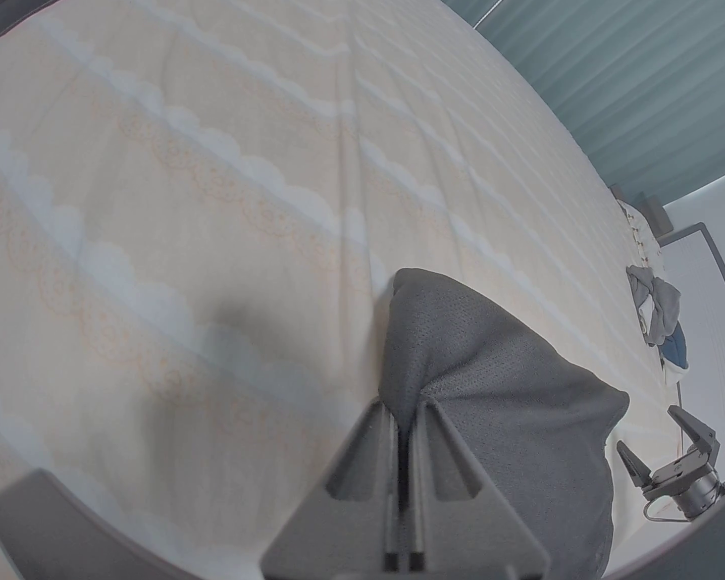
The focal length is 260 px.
Range to the surface at column 465, row 197 (inches)? Digits only. -> 7.8
Work out how far the surface at column 613, row 230 is from the surface at column 477, row 283. (in inches) Digits only. -> 32.7
Quick one: the surface at column 169, row 212 nearer the lens than the surface at column 235, row 86? (yes/no) -> Yes
From this vantage point, how far off is the surface at column 407, row 115 (inches)? Digits only. -> 7.7
Order the surface at column 477, row 283 and the surface at column 290, row 287 by distance to the camera: which is closest? -> surface at column 290, row 287
Say the depth of the surface at column 613, row 230. (in inches) Digits only. -> 22.9
